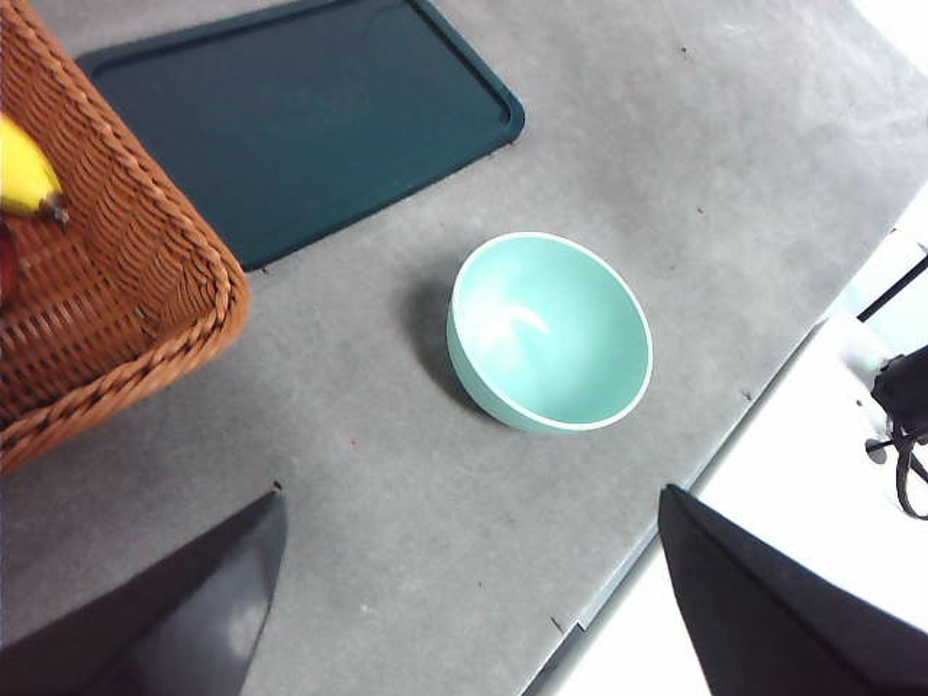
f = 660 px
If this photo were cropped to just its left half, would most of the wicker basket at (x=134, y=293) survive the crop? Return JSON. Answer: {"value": "yes"}
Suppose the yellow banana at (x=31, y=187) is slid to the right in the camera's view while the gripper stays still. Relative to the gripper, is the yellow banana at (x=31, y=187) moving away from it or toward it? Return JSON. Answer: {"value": "toward it"}
